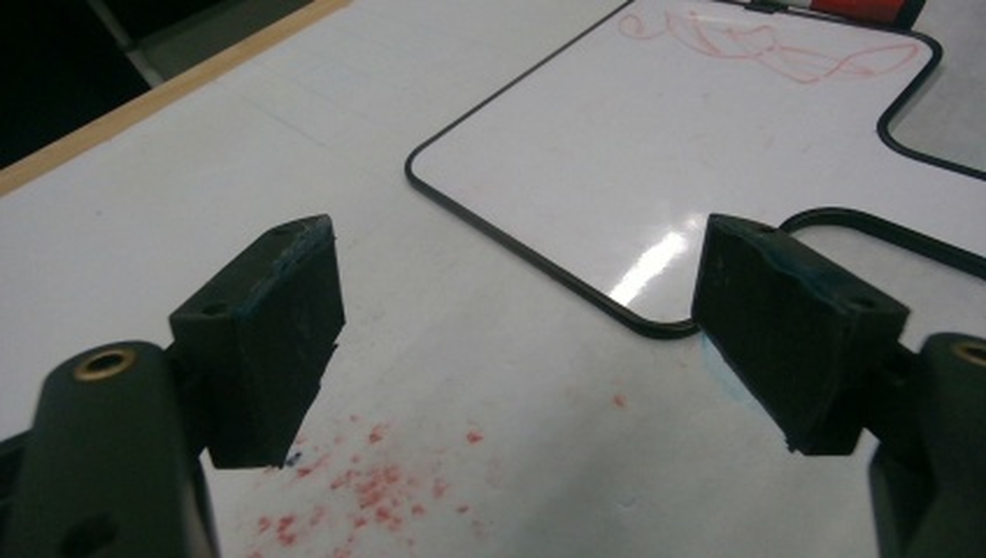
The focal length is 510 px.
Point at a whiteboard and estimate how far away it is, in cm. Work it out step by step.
Position in the image: (703, 110)
Edges: (464, 216), (900, 102)
Size in pixels = √((900 - 464)² + (216 - 102)²) = 451 px
Actual size ≈ 18.8 cm
Depth = focal length · actual size / size in pixels = 510 · 18.8 / 451 = 21.3 cm
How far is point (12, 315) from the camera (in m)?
0.234
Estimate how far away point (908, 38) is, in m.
0.235
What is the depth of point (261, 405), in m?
0.075
